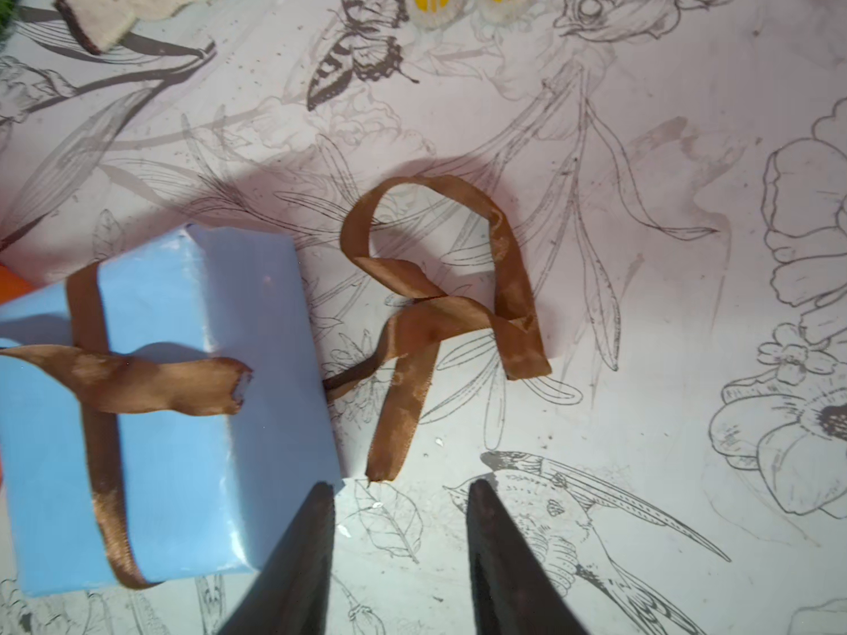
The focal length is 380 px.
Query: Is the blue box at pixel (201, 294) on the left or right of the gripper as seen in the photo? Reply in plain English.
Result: Confirmed: left.
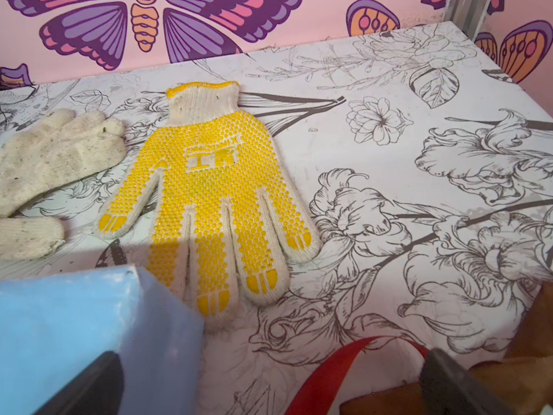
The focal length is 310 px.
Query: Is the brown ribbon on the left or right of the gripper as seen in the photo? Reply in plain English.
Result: Confirmed: right.
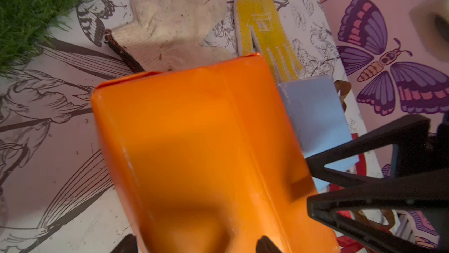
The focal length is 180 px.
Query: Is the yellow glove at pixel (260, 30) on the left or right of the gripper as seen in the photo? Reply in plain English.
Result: Confirmed: right.
